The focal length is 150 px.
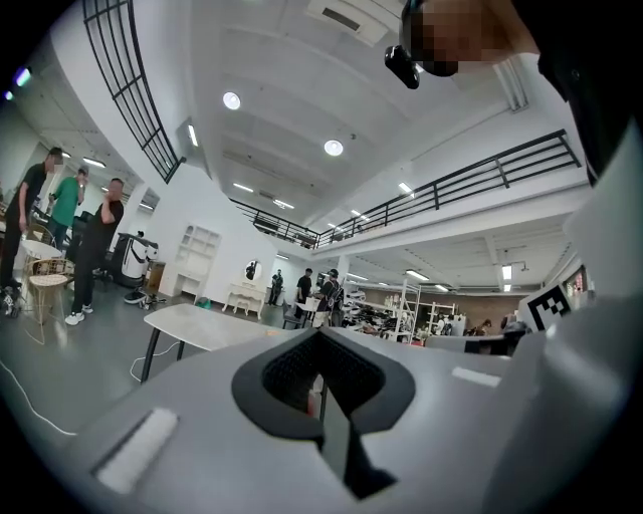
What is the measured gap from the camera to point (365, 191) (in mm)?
5891

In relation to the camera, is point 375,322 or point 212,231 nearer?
point 375,322

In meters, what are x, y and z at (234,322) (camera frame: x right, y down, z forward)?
(-0.674, 0.574, 1.100)

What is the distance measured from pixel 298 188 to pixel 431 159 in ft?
18.68

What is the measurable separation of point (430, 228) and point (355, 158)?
4052 millimetres

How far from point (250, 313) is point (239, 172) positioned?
6.63 meters

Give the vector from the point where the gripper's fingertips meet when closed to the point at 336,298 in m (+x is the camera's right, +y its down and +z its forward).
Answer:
(0.370, 0.790, 2.637)

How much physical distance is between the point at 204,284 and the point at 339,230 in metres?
4.95

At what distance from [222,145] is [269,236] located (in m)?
4.56

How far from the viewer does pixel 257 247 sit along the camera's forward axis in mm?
4153

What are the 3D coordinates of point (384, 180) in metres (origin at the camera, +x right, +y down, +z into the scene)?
(2.572, -2.781, 5.060)

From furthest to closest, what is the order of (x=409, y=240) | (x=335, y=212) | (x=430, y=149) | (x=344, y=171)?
1. (x=335, y=212)
2. (x=344, y=171)
3. (x=430, y=149)
4. (x=409, y=240)

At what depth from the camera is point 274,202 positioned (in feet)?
28.35

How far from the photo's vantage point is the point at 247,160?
575.7 centimetres

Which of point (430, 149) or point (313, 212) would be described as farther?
point (313, 212)

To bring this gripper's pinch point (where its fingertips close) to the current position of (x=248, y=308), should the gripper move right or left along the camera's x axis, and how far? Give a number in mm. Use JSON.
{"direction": "left", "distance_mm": 1785}

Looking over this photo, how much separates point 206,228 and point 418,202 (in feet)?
17.96

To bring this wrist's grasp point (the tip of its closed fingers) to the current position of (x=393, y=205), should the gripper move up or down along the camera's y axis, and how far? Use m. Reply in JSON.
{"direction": "up", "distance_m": 1.369}

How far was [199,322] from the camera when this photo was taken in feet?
2.75

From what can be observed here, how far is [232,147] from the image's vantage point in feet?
16.69

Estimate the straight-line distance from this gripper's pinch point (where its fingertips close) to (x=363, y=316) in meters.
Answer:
3.50

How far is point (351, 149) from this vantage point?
451.7cm

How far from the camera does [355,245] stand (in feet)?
13.20

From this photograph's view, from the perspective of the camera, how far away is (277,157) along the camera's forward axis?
551.5 cm

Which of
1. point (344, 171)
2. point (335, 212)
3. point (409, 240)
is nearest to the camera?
point (409, 240)

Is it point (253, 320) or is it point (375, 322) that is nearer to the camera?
point (375, 322)

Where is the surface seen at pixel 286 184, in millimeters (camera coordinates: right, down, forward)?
(-1433, -3449, 6989)
